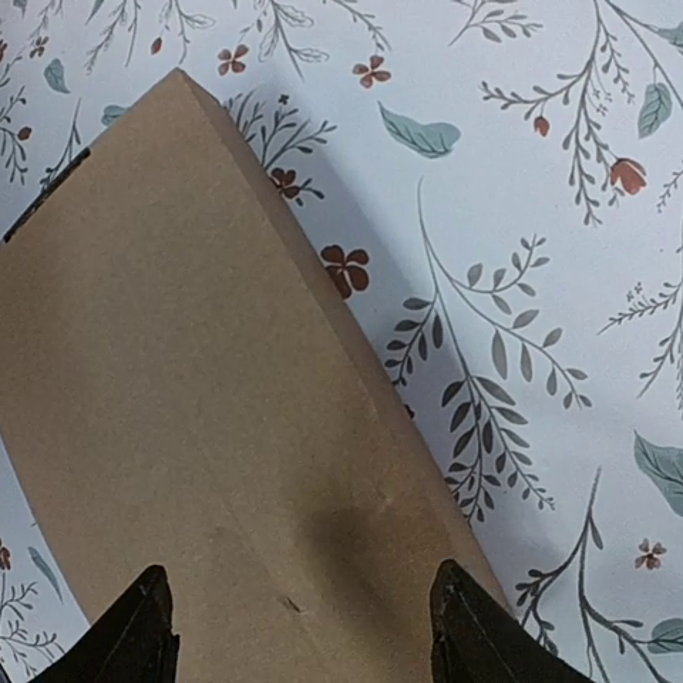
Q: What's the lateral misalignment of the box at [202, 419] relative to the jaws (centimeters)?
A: Estimate: 2.5 centimeters left.
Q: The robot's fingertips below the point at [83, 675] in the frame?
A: No.
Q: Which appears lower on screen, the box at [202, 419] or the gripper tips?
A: In the photo, the gripper tips appear lower than the box at [202, 419].
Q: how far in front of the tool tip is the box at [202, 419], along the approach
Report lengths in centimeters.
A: Estimated 4.2 centimeters.
